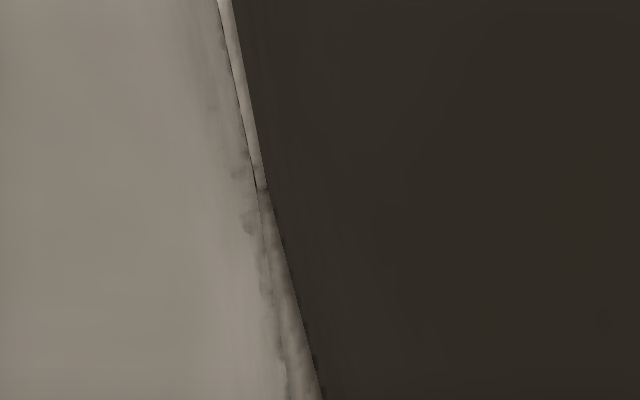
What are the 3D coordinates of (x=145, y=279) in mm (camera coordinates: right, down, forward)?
(-68, 31, 102)

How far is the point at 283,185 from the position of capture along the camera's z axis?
81.1 centimetres

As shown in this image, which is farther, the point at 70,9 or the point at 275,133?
the point at 275,133

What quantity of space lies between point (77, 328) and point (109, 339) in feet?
0.04

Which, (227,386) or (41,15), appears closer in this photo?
(41,15)

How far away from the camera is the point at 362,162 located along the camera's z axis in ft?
0.58

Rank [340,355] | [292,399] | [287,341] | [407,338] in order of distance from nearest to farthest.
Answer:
1. [407,338]
2. [340,355]
3. [292,399]
4. [287,341]

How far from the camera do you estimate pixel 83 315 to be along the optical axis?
0.07m

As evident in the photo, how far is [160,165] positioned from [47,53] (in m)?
0.07

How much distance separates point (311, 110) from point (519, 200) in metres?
0.24

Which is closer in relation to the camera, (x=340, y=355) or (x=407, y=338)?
(x=407, y=338)

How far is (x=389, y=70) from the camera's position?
125 millimetres

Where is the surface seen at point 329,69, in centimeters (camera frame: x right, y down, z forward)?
(0.7, -10.2, 20.4)

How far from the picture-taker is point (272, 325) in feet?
2.72

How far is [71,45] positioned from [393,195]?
14.4 cm

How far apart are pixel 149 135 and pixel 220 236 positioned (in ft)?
0.51

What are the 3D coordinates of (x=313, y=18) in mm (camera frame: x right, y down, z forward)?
(-5, -150, 217)

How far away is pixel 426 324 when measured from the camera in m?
0.14

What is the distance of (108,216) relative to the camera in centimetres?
8.7

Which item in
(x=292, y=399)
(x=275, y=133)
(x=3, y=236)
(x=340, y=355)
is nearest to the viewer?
(x=3, y=236)

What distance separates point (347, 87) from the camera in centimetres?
17.7

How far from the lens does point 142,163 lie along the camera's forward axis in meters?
0.12

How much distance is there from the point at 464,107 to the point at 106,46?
0.14 m
